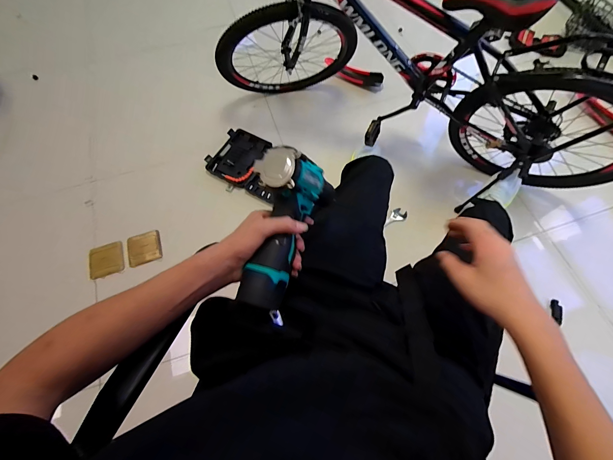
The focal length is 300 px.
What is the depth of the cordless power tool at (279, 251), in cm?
38.7
